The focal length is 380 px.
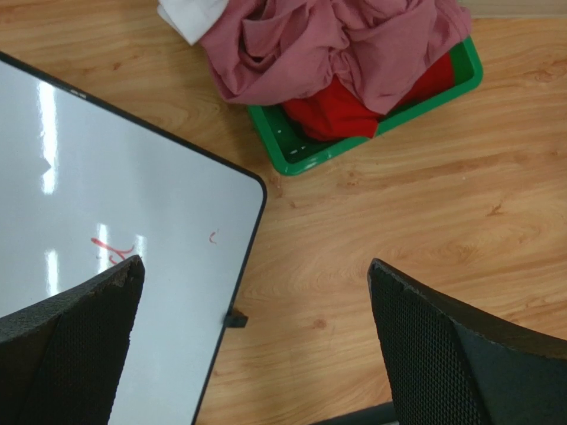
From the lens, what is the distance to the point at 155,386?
1.178ft

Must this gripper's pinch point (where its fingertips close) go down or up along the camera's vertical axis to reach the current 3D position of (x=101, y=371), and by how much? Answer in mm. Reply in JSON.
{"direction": "down", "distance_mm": 25}

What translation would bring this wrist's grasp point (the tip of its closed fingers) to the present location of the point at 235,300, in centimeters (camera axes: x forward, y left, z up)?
(28.1, 4.3, -7.9)

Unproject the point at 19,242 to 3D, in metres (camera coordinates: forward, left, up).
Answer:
(0.267, 0.194, -0.022)

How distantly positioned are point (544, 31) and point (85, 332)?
0.618 metres

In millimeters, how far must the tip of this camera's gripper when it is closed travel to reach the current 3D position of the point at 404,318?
59

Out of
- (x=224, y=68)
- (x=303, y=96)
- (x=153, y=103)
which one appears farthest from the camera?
(x=153, y=103)

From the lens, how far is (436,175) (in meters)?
0.479

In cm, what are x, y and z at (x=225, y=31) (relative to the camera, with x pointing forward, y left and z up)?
(29.8, 4.5, 14.2)

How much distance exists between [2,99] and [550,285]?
2.060 feet

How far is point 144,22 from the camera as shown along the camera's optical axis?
1.307 feet

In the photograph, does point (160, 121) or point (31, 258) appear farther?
point (160, 121)

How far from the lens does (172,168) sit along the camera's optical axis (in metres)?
0.325

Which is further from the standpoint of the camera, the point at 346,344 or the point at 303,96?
the point at 346,344

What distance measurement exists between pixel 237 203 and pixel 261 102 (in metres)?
0.102

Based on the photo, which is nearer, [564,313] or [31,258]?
[31,258]

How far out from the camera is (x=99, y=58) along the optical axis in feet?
1.278

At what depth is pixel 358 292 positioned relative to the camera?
1.512ft

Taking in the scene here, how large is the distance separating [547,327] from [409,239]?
0.762ft

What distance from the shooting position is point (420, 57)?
32.6cm

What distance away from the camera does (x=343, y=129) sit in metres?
0.377

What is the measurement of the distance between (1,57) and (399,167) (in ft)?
1.312

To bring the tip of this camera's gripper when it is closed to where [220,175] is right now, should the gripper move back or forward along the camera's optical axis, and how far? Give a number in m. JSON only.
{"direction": "forward", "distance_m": 0.211}

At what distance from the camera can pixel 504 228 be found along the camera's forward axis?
0.502 m

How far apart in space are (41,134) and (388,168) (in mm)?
361

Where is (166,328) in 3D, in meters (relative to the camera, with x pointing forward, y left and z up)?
(0.354, 0.111, -0.110)

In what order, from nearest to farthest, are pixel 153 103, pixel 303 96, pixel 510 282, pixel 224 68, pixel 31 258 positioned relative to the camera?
pixel 31 258 → pixel 224 68 → pixel 303 96 → pixel 153 103 → pixel 510 282
